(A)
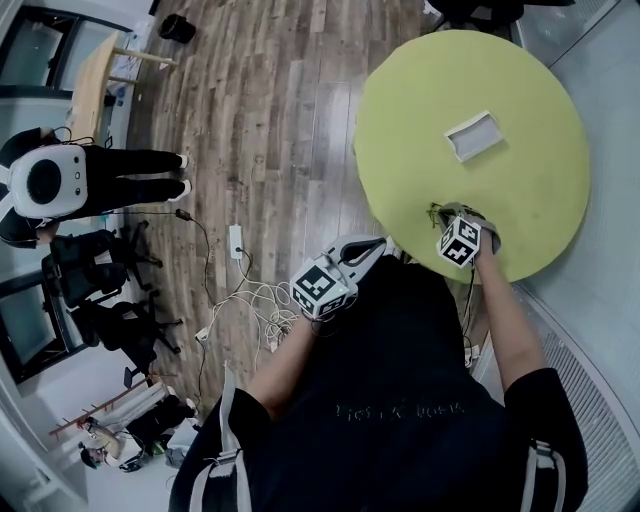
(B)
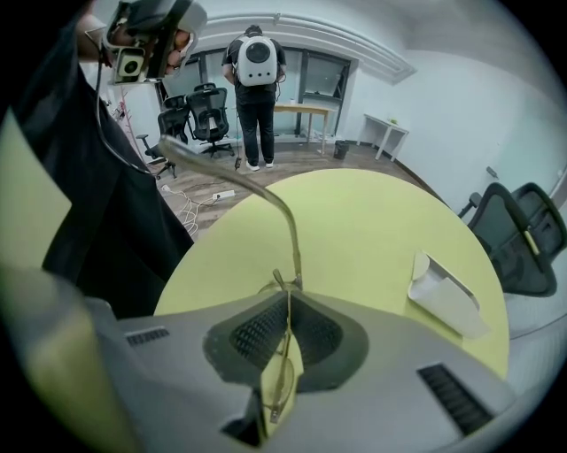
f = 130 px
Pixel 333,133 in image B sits 261 centimetres from the camera.
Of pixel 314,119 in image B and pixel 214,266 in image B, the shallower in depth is pixel 214,266 in image B.
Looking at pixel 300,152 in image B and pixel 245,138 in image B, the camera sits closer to pixel 245,138 in image B.
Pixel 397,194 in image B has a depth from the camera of 27 centimetres.
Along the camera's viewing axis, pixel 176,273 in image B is 14 centimetres out.
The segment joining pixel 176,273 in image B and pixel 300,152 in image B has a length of 239 centimetres.
